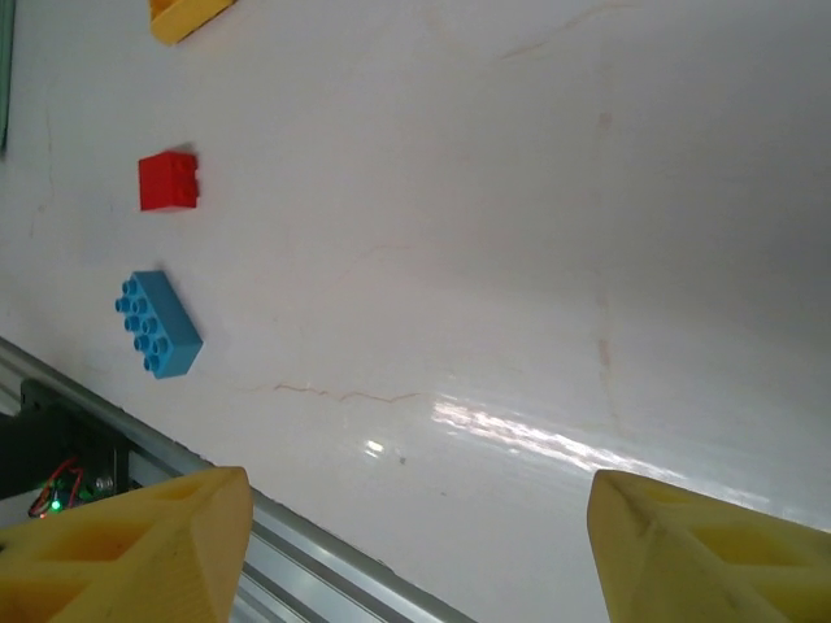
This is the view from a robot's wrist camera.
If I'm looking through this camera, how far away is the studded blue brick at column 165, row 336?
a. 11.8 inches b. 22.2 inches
a
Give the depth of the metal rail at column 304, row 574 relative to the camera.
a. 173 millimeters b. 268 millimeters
b
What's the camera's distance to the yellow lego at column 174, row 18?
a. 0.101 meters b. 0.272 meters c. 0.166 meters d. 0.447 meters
b
